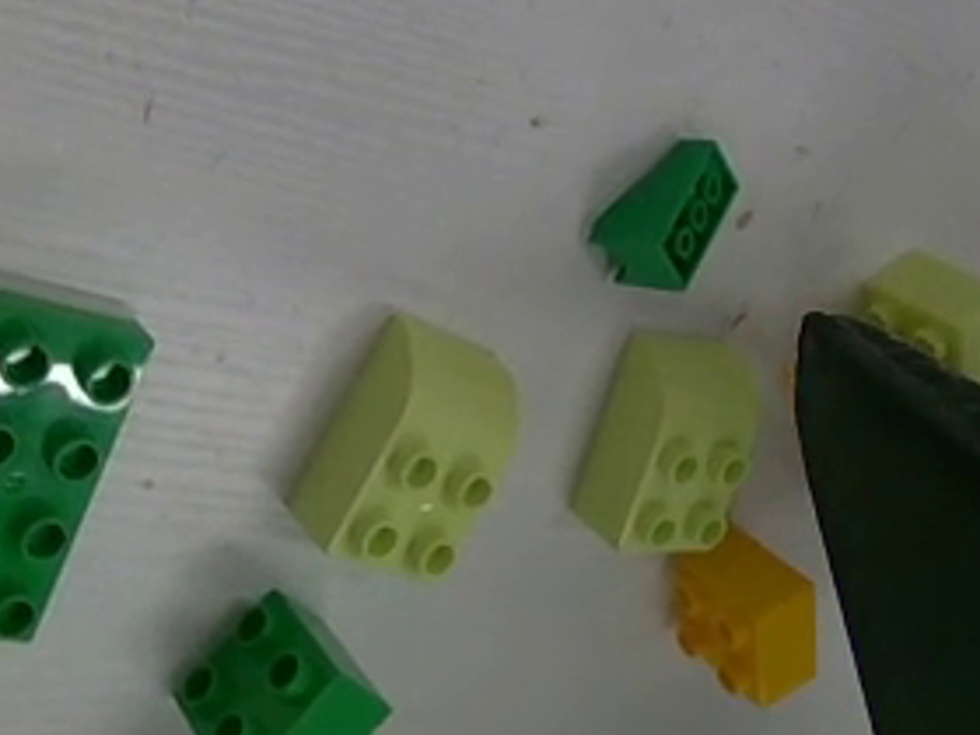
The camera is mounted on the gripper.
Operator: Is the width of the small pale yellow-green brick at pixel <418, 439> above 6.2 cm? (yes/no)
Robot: No.
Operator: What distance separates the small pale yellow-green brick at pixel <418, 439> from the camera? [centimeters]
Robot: 27.4
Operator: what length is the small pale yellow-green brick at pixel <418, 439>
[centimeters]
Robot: 5.2
